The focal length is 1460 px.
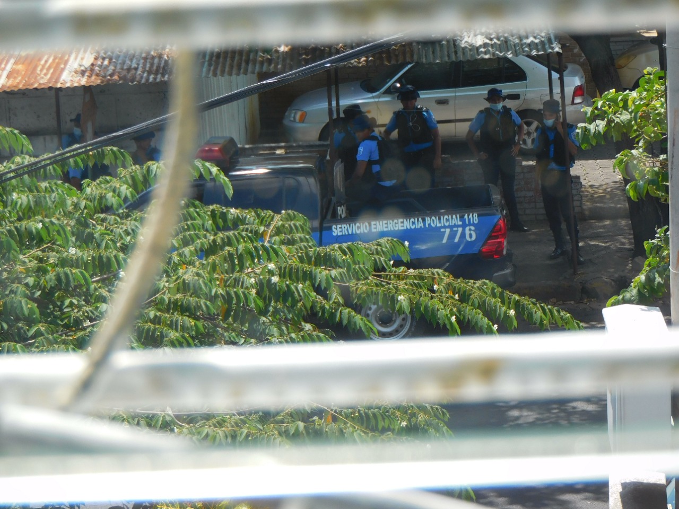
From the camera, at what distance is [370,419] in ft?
21.1

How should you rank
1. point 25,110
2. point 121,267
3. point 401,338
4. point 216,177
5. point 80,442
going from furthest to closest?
point 25,110
point 401,338
point 216,177
point 121,267
point 80,442

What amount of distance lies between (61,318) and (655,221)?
12209 mm

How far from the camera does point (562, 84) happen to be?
1811 cm

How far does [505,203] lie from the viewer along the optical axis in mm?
21328

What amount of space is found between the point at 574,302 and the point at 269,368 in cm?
1616

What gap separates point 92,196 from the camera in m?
8.44

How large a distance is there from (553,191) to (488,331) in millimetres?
11442

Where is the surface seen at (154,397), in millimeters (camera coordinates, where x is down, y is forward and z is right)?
(129, 1315, -166)

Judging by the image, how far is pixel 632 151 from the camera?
30.0 feet

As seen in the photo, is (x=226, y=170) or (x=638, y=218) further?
(x=638, y=218)

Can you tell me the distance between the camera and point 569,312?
16.7 m

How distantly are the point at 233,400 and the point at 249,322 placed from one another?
606 centimetres

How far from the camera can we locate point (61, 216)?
27.5ft

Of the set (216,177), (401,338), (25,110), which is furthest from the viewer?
(25,110)

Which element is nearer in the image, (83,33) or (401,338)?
(83,33)

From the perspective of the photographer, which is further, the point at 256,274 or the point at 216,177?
the point at 216,177

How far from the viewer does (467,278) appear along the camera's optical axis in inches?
567

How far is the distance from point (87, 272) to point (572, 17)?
625 centimetres

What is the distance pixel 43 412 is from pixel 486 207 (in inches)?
523

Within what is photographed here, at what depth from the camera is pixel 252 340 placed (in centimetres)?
703

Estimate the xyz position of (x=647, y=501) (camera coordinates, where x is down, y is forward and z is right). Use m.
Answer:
(1.08, 6.37, 1.34)

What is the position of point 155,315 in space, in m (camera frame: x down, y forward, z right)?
(0.29, 6.96, -0.87)
